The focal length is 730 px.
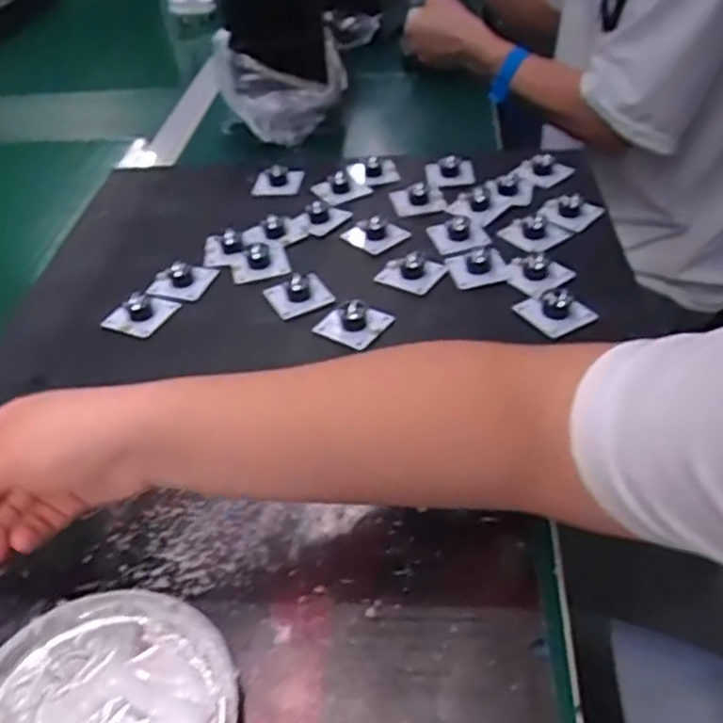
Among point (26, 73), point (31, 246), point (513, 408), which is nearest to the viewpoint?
point (513, 408)

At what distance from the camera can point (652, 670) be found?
0.55m

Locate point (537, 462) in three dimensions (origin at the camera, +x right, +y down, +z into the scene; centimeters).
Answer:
(8.2, 4.7, 34.3)

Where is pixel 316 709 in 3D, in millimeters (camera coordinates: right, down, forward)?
(-21, 161, 339)

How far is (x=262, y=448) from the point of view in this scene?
13.63 inches

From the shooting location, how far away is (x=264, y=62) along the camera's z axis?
0.77 m

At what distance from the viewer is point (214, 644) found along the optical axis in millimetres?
363

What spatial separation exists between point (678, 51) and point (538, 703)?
0.64 metres

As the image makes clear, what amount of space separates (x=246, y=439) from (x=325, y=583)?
3.90 inches

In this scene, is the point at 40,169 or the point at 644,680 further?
the point at 40,169

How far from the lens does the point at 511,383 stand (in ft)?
1.12

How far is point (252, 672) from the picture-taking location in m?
0.35

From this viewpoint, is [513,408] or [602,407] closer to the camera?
[602,407]

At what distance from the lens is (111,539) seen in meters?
0.42

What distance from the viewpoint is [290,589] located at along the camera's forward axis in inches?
15.30

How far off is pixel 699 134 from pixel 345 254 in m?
0.43

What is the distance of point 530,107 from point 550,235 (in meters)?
0.34

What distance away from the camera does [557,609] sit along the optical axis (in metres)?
0.37

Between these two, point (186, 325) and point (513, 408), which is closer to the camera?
point (513, 408)

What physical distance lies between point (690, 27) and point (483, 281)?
1.154 ft

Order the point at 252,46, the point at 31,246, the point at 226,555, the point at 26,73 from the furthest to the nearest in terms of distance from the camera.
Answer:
the point at 26,73 > the point at 31,246 > the point at 252,46 > the point at 226,555

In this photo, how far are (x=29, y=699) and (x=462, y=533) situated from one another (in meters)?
0.23

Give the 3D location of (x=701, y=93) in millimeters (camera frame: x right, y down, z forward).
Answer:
(339, -267, 729)
